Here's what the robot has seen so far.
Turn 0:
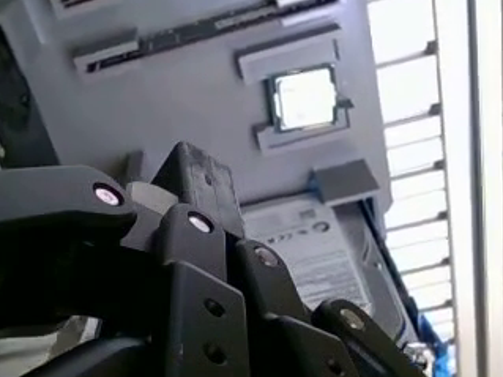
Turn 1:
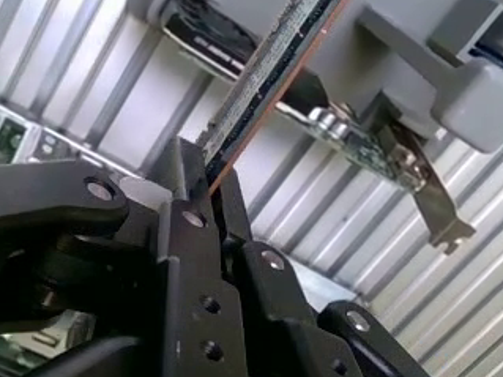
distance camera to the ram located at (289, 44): 5.2 inches.
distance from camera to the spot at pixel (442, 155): 16.8 inches.
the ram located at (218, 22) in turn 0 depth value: 13.5 inches.
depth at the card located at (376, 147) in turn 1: 13.9 inches.
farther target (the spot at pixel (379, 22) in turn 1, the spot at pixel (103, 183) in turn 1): The spot at pixel (379, 22) in turn 1.
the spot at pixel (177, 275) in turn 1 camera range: 3.7 inches.
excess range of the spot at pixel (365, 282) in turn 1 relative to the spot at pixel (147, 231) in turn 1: 14.0 inches.
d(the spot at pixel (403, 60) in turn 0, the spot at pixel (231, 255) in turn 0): 11.2 inches.
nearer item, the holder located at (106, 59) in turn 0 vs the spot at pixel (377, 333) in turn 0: The spot at pixel (377, 333) in turn 0.
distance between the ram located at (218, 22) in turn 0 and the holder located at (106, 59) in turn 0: 2.5 inches.
